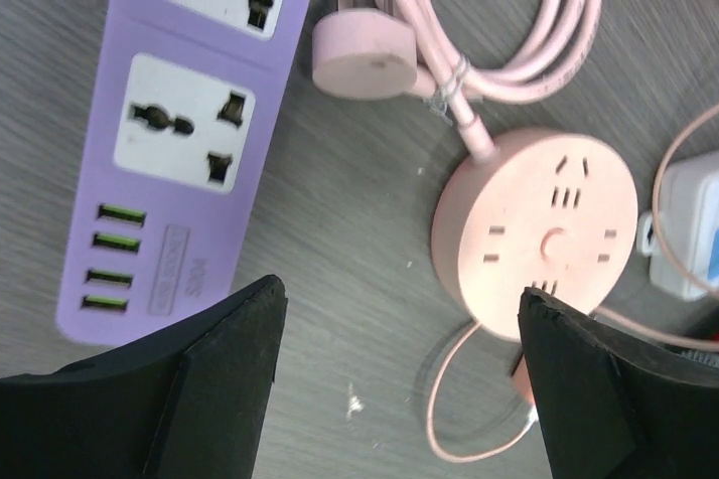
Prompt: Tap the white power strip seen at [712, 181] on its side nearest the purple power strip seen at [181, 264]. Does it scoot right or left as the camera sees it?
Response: right

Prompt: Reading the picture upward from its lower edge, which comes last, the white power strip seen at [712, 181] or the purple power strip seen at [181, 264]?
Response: the white power strip

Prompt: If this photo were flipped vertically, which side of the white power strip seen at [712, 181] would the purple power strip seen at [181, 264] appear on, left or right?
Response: left

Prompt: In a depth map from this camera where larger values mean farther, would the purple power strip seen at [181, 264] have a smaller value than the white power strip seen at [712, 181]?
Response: yes

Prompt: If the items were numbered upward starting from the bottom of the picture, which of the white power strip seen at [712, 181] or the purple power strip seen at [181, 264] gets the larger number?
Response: the white power strip

